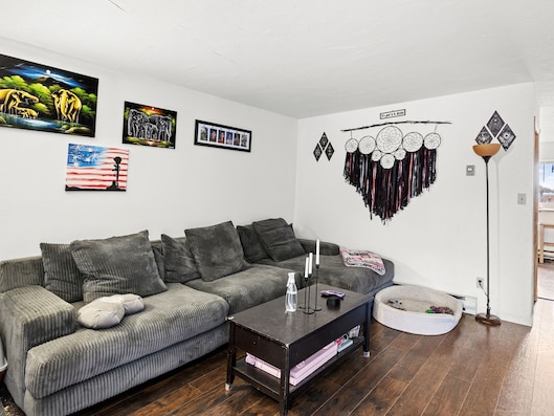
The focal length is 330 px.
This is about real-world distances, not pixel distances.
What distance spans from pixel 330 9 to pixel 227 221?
8.06 feet

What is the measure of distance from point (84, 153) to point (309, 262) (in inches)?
83.5

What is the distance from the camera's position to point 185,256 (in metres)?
3.09

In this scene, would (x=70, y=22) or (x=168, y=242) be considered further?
(x=168, y=242)

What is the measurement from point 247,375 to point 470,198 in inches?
114

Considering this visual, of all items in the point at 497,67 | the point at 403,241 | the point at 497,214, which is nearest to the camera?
the point at 497,67

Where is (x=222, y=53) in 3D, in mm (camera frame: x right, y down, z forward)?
(-428, -1213, 2580)

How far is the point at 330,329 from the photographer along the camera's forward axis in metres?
2.11

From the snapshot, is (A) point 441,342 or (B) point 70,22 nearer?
(B) point 70,22

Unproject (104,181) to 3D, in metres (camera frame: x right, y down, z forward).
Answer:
(-1.54, -0.23, 2.94)

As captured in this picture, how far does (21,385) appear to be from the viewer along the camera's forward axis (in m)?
1.79

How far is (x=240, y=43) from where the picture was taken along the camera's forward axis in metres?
2.38

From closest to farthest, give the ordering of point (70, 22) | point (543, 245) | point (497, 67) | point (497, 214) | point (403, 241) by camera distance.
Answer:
point (70, 22), point (497, 67), point (497, 214), point (403, 241), point (543, 245)

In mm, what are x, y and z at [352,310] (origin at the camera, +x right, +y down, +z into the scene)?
(537, 730, 2322)

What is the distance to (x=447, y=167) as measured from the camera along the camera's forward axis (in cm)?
360

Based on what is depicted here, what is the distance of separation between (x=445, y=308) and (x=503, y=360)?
832 mm

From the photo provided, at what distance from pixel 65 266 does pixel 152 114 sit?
5.25 ft

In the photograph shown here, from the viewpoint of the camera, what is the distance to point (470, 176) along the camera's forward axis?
11.3 feet

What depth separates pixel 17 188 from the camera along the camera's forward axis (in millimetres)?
2498

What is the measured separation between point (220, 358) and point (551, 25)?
10.4ft

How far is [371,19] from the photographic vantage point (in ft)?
6.47

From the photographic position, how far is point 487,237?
332 centimetres

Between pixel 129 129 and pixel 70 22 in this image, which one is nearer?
pixel 70 22
